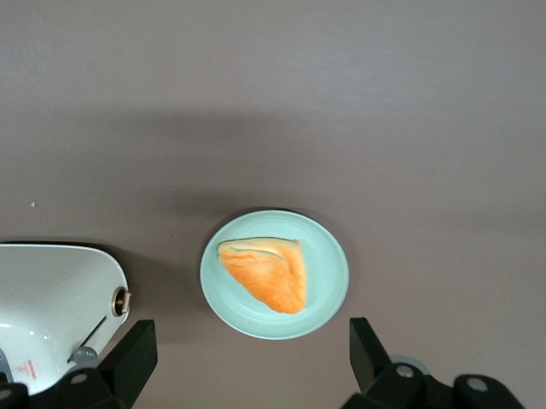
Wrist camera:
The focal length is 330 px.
Input: right of the claw: the green plate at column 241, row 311? (Y/N)
Output: N.
Input: In this picture, how far from the camera is the green plate? Tell me briefly.
Output: The depth of the green plate is 18.9 in.
